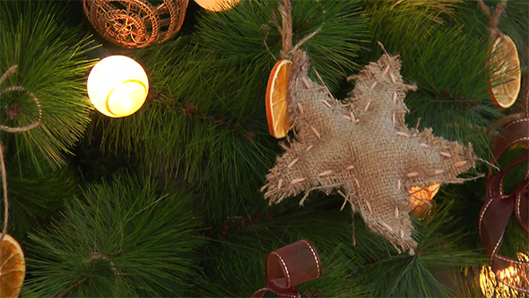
Work out how far the burlap star ornament at (363, 149) is from the warm yellow light at (117, 86).
about 0.186 metres
For this image, is the warm yellow light at (117, 86) less than 0.2 metres away from the camera?
no
Could you estimate how far the burlap star ornament at (363, 149) is from the camera?
about 0.575 metres
How far is the dried orange slice at (278, 99) from me, looking through this camera?
about 0.581 metres
Using depth, how far is the dried orange slice at (278, 99) from pixel (381, 92)?
about 0.087 metres
